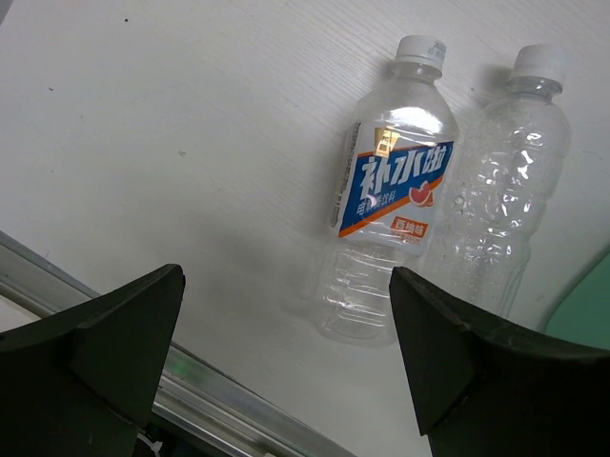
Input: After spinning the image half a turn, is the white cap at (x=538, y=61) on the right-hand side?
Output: no
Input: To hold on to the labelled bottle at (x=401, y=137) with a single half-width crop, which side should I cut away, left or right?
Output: left
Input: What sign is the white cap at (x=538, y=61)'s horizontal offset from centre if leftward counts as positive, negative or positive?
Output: negative
